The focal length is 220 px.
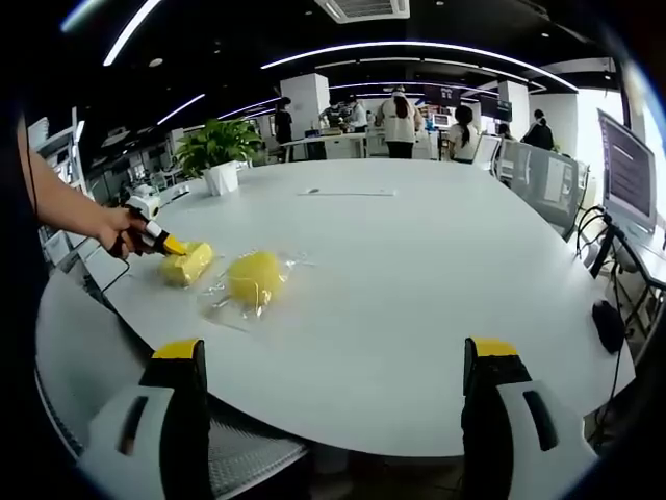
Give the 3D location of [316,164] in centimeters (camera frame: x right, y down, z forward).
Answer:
(-10.2, -46.7, 117.6)

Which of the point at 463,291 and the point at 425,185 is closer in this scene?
the point at 463,291

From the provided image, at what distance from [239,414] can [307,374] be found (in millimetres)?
79

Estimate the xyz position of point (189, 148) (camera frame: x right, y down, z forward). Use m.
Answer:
(-0.577, -0.391, 0.669)

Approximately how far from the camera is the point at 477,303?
229 mm

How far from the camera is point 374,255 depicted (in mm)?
350

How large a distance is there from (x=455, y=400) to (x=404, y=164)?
3.522ft

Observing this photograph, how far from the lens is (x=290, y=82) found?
4397 mm

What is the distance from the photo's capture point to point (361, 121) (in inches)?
142.69

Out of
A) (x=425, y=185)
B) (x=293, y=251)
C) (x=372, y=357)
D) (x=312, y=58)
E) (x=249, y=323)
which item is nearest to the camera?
(x=372, y=357)

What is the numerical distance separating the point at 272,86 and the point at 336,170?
18.116 ft

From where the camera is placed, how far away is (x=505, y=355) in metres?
0.068

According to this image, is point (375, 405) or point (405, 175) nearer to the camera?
point (375, 405)

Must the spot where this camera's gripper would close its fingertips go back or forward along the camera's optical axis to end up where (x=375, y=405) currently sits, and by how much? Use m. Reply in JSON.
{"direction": "forward", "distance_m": 0.021}

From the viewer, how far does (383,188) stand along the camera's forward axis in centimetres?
66.8

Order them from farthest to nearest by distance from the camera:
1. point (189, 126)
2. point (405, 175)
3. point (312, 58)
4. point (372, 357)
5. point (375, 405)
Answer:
point (189, 126) → point (312, 58) → point (405, 175) → point (372, 357) → point (375, 405)

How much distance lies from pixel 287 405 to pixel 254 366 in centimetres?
5.9

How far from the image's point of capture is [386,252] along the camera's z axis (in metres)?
0.353

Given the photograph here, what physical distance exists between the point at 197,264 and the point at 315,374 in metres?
0.292

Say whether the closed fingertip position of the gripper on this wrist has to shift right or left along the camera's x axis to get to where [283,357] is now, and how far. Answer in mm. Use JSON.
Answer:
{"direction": "left", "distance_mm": 64}

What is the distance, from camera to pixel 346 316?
247mm

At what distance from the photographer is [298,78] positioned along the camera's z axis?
4.307 meters

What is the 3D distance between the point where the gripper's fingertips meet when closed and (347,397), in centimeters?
8.2

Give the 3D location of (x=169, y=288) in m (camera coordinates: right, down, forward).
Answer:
(-0.305, 0.076, 0.314)

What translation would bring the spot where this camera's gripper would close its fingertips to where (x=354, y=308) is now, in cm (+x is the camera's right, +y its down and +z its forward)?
(1.2, 1.9, 12.7)

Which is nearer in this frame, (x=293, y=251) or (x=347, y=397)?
(x=347, y=397)

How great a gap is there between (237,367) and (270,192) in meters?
0.670
